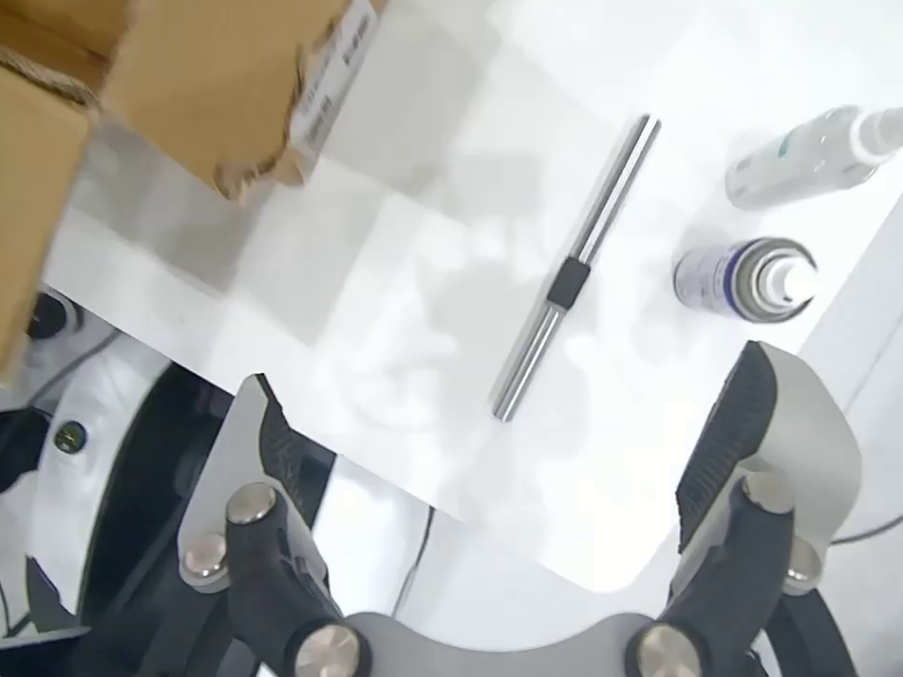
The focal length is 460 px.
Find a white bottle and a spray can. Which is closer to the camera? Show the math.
White bottle: pixel (835, 151), depth: about 20.3 cm
Spray can: pixel (763, 280), depth: about 22.6 cm
Compare the depths: 20.3 < 22.6
Closer to the camera: white bottle
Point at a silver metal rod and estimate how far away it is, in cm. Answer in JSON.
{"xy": [641, 138], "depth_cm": 30.7}
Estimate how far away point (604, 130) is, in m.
0.312
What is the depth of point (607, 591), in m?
0.354
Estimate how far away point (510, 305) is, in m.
0.329
